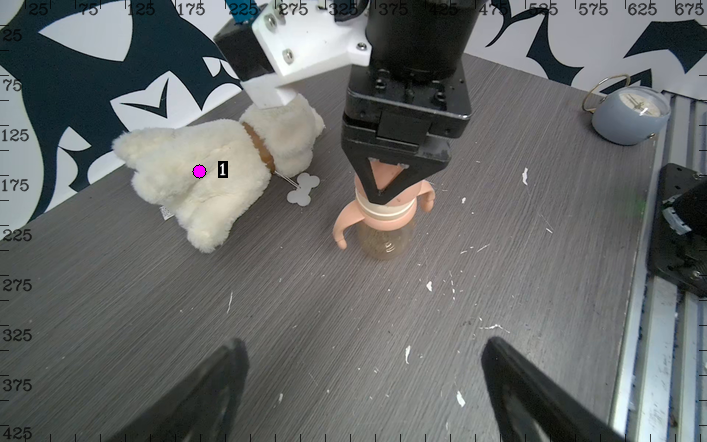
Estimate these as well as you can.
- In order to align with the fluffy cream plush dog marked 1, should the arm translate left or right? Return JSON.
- {"answer": "left"}
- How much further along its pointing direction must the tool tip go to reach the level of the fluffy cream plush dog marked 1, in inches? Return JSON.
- {"answer_in": 8}
